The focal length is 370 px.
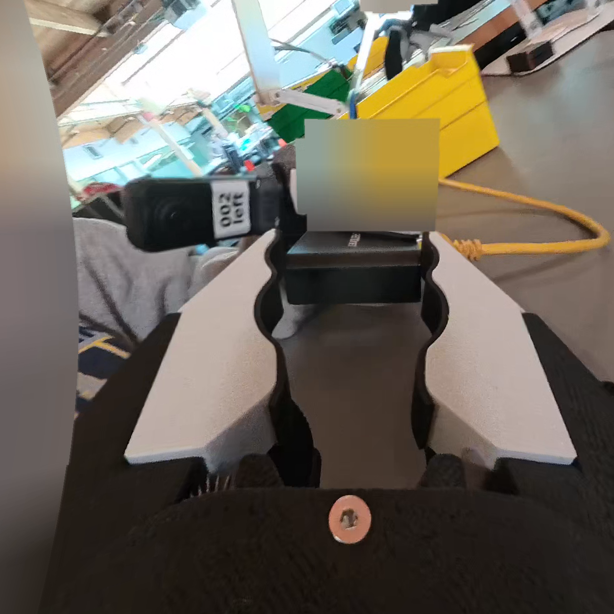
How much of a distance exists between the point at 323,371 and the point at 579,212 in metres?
0.208

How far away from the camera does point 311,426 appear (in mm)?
247

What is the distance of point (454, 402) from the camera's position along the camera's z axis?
0.070 m

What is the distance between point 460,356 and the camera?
0.078m

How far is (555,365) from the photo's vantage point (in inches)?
2.89

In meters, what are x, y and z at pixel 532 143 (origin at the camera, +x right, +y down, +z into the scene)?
(0.220, -0.159, 0.311)

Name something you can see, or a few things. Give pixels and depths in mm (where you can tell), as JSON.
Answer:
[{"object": "yellow bin", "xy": [436, 98], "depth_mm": 321}, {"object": "yellow ethernet cord", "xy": [531, 245]}, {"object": "switch", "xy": [351, 273], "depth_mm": 130}]

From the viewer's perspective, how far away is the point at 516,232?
24.1 centimetres

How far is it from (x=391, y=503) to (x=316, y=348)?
25.4 cm

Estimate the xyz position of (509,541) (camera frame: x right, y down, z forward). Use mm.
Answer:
(27, 30, 48)

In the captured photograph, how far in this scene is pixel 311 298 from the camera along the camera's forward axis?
0.139 meters

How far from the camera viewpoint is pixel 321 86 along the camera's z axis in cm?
99.5

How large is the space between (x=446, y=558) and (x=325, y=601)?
0.016 metres

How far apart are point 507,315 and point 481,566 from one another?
5.7 centimetres

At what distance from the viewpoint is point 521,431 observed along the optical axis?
0.063 m
